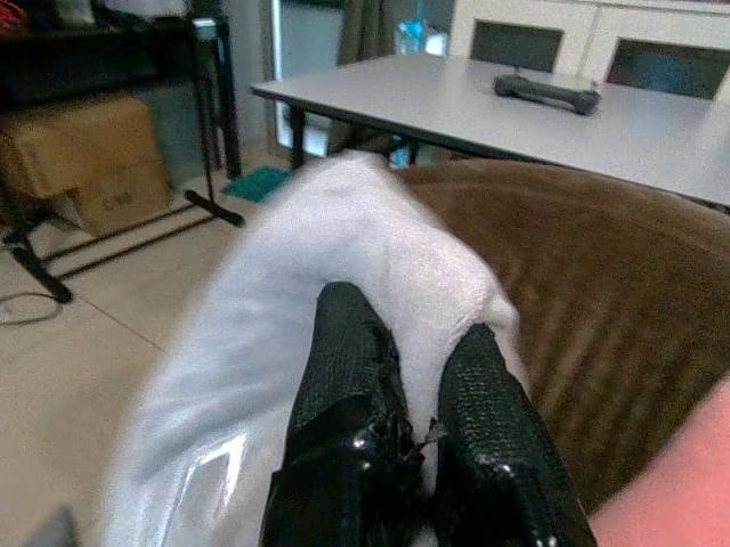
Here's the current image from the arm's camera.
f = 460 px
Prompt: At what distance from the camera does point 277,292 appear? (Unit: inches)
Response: 4.4 inches.

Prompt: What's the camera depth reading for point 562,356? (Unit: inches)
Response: 20.6 inches.

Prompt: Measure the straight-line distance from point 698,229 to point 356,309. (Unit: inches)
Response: 21.7 inches.

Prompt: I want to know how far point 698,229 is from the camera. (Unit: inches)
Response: 19.3 inches.

